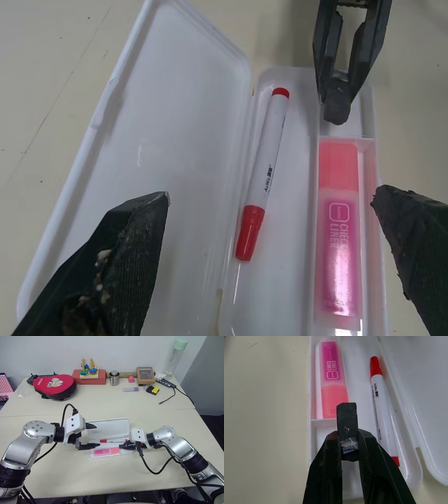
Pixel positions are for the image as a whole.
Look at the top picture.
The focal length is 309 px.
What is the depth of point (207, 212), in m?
0.188
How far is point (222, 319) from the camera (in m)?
0.172
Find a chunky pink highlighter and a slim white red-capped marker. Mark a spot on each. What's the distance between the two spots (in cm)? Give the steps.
Chunky pink highlighter: at (339, 225), depth ~ 18.4 cm
Slim white red-capped marker: at (261, 175), depth ~ 20.7 cm
Difference in the image plane ~ 5.5 cm
Depth difference = 20.7 - 18.4 = 2.3 cm
Distance = sqrt(difference in the image plane**2 + depth difference**2) = sqrt(5.5**2 + 2.3**2) = 6.0 cm
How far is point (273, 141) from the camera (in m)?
0.218
